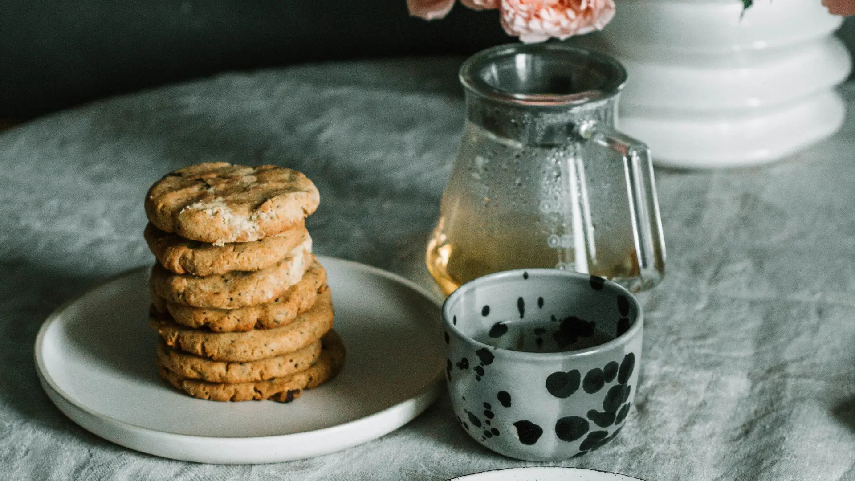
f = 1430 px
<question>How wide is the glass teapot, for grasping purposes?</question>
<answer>Approx. 4.7 in.</answer>
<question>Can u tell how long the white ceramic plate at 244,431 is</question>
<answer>Approx. 7.7 in.</answer>
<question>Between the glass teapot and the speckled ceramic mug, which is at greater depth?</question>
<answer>The glass teapot.</answer>
